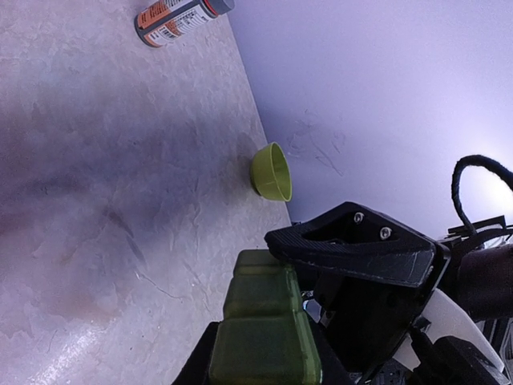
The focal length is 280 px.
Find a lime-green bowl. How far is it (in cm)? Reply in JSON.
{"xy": [271, 182], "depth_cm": 48.6}
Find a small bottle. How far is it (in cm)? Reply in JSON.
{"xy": [168, 19], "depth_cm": 25.8}
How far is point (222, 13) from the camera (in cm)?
26.6
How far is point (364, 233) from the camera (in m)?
0.138
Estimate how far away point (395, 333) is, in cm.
13.5
